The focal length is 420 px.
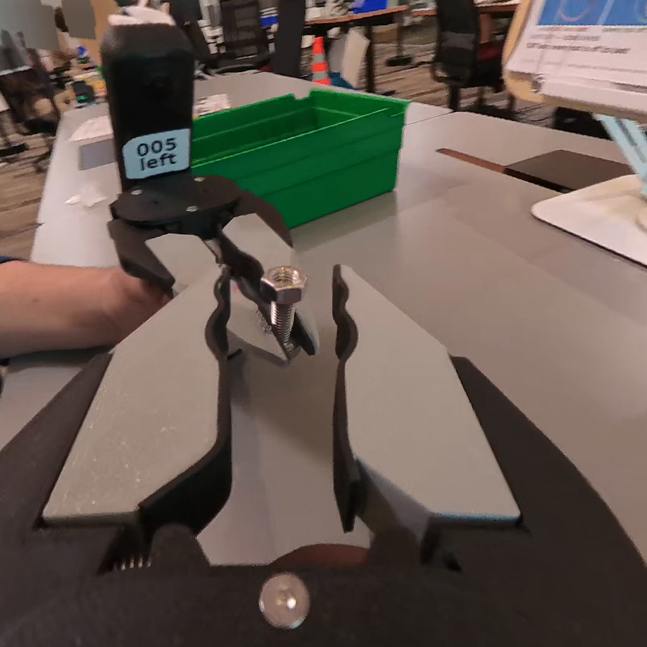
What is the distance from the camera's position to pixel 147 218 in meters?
0.217

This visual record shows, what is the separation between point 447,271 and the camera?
391mm

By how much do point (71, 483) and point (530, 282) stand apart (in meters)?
0.370

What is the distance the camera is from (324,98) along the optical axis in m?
0.603

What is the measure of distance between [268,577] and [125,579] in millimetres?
17

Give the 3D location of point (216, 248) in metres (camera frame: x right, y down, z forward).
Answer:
(-0.066, -0.045, 0.246)

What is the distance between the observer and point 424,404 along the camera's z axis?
0.277 ft

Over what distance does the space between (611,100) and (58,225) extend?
642 mm

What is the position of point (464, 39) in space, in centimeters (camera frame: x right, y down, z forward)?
(82.3, -172.2, 260.5)

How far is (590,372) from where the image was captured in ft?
0.936

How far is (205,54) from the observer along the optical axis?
183.08 inches

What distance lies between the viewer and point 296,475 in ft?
0.787

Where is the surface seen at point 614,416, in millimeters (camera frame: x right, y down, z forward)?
(160, 51, 259)

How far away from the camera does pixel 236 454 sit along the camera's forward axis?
9.97 inches

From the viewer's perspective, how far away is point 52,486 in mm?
63
